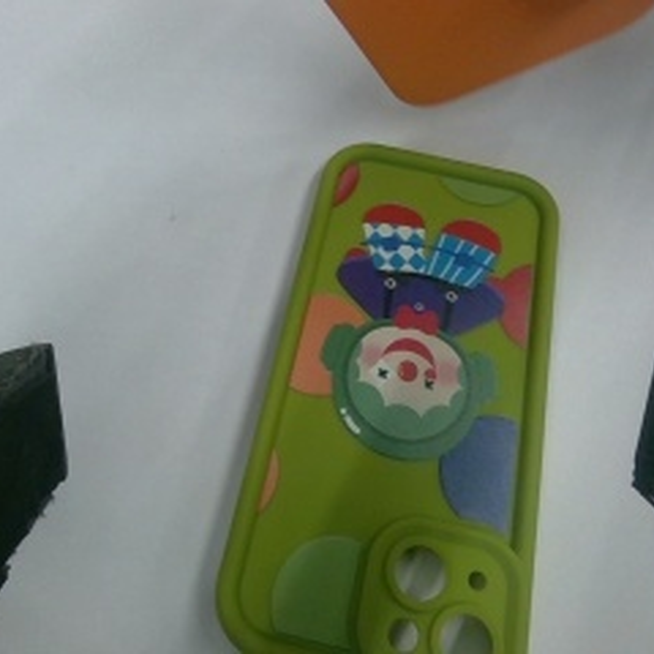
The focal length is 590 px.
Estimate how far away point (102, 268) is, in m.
0.188
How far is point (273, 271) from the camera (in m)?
0.188
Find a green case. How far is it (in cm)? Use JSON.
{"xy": [380, 565], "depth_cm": 14.5}
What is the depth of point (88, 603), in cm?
15.2
